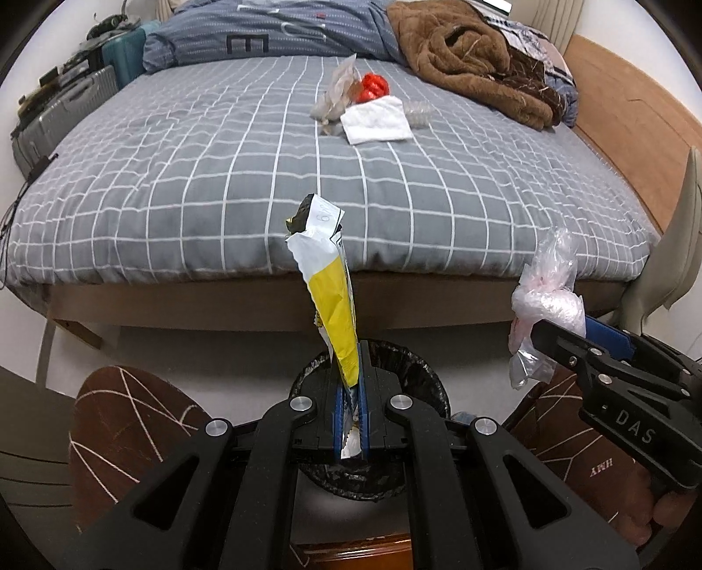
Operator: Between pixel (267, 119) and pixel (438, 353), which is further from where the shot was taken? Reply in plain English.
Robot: The more distant is pixel (438, 353).
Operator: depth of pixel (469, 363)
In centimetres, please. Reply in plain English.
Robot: Roughly 73.3cm.
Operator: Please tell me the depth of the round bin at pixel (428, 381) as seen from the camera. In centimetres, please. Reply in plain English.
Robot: The depth is 45.5cm.
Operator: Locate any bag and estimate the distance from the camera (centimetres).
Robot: (546, 298), 13.3cm
